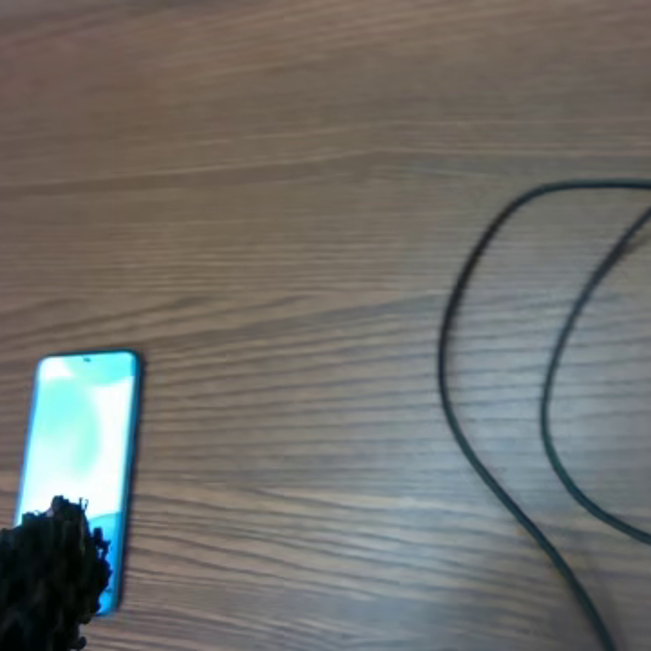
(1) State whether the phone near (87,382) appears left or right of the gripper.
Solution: Confirmed: left.
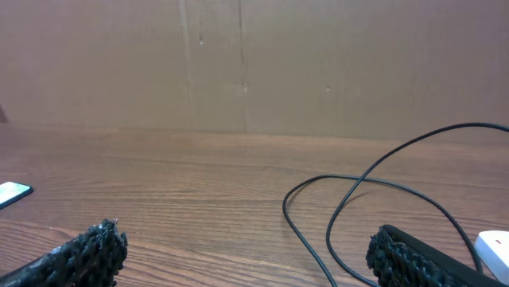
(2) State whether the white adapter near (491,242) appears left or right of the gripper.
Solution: Confirmed: right.
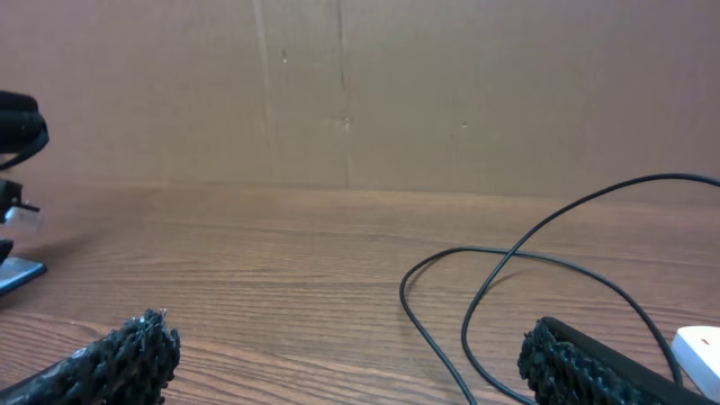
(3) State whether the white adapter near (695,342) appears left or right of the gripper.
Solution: Confirmed: right.
